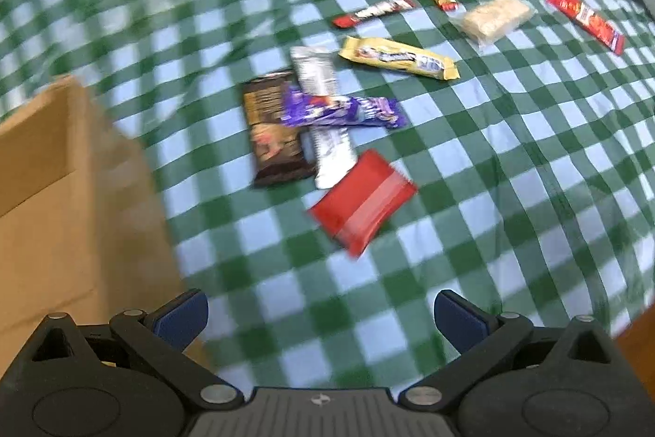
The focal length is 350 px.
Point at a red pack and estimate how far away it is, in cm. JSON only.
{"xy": [352, 210], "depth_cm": 27.5}
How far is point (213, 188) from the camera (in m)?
0.301
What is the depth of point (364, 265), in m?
0.268
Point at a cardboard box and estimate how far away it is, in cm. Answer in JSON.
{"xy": [61, 214], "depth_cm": 27.4}
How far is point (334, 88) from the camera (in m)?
0.319
